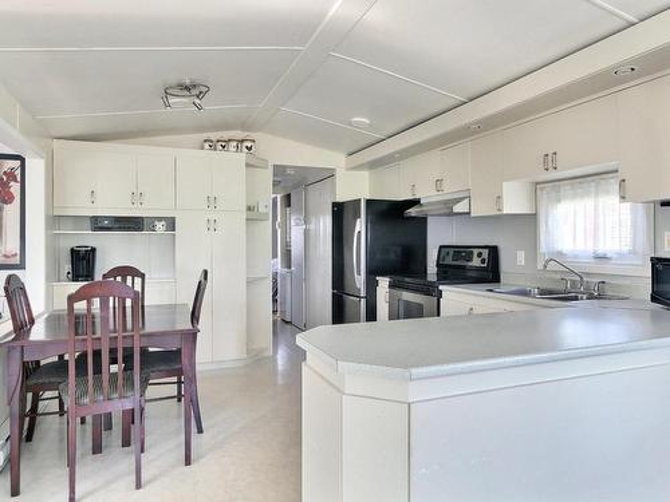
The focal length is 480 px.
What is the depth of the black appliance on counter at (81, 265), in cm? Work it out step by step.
Endpoints: (82, 245), (82, 281)
Real size ≈ 32.7 cm
Size in the image = 281 - 245 = 36 px
Distance from the camera = focal length × real size / size in the image = 480 × 32.7 / 36 = 436.0 cm
